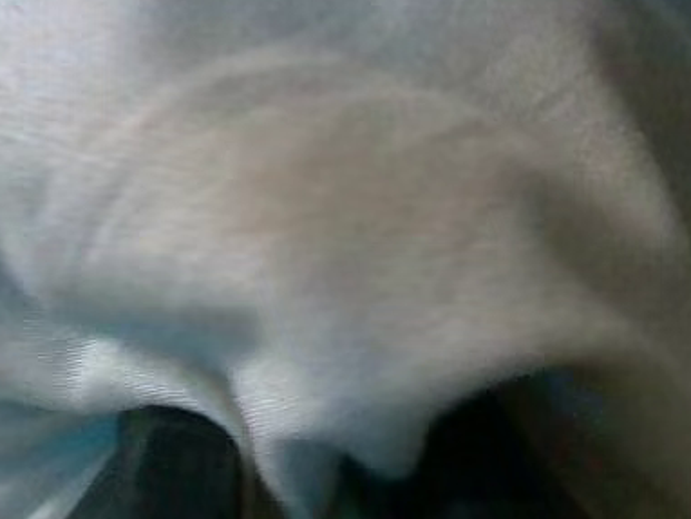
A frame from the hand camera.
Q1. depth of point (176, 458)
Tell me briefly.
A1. The z-distance from the camera to point (176, 458) is 6.6 centimeters.

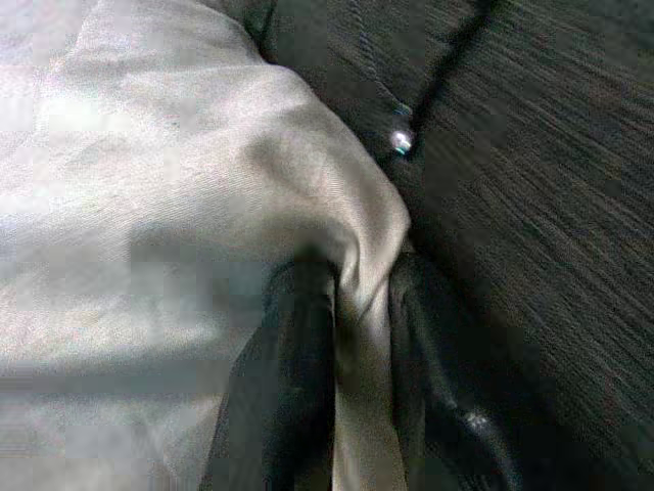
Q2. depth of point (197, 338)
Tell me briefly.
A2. The z-distance from the camera to point (197, 338) is 8.6 centimeters.

